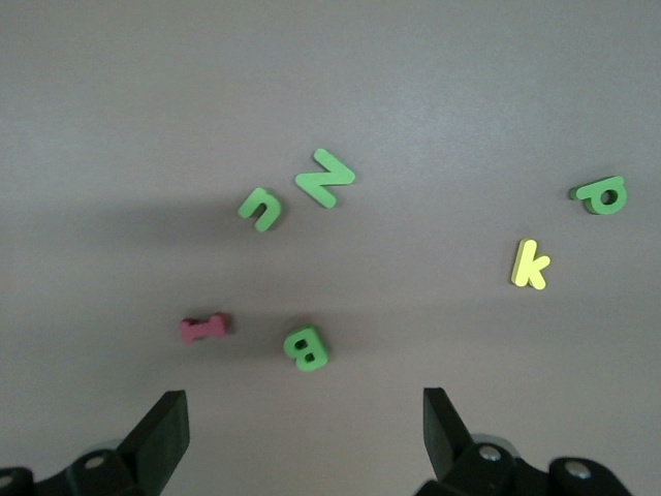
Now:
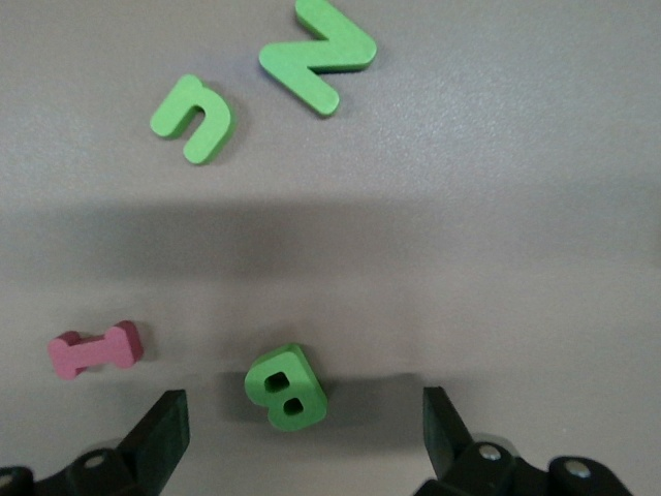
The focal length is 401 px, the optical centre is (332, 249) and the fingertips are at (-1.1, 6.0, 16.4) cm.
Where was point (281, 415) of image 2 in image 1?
[303, 362]
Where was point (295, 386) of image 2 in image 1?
[311, 347]
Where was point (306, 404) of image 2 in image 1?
[316, 356]
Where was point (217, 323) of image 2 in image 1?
[269, 313]
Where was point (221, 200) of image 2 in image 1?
[273, 249]
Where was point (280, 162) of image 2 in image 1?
[304, 230]
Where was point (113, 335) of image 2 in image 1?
[213, 320]
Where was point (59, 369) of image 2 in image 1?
[184, 337]
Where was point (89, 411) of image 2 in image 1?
[197, 361]
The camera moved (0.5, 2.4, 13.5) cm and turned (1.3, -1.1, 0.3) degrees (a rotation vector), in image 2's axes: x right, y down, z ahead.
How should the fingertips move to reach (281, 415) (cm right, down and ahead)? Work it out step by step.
In image 1: (303, 362)
Lens distortion: small
With the camera's turn undone = (303, 362) rotated by (-1.3, 1.1, -0.3) degrees = (311, 372)
Parallax in y = 372 - 415 = -43 px
Pixels from centre = 372 - 249 = 123 px
Depth = (focal length · move down - pixels from centre · move ahead) / parallax = (401 · 2.4 - 123 · 13.5) / (-43) = (962.4 - 1660.5) / (-43) = -698.1 / (-43) = 16.2 cm
Right of the camera = (x - centre x) · depth / focal length = (281 - 332) · 16.2 / 401 = -2.1 cm
Down from the camera = (y - centre y) · depth / focal length = (415 - 249) · 16.2 / 401 = 6.7 cm
Offset = (right, down, depth) - fingertips = (-2.1, 6.7, 16.2) - (-1.1, 6.0, 16.4) = (-1.0, 0.7, -0.2) cm
Between the fingers? yes
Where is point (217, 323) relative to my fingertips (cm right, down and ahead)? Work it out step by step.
In image 1: (269, 313)
Lens distortion: small
With the camera's turn undone = (269, 313) rotated by (-1.3, 1.1, -0.3) degrees = (277, 322)
Parallax in x = 277 - 217 = 60 px
Pixels from centre = 277 - 332 = -55 px
Depth = (focal length · move right - pixels from centre · move ahead) / parallax = (401 · 0.5 - (-55) · 13.5) / 60 = (200.5 - (-742.5)) / 60 = 943 / 60 = 15.7 cm
Right of the camera = (x - centre x) · depth / focal length = (217 - 332) · 15.7 / 401 = -4.5 cm
Down from the camera = (y - centre y) · depth / focal length = (323 - 249) · 15.7 / 401 = 2.9 cm
Offset = (right, down, depth) - fingertips = (-4.5, 2.9, 15.7) - (-1.1, 6.0, 16.4) = (-3.4, -3.1, -0.7) cm
Between the fingers? no
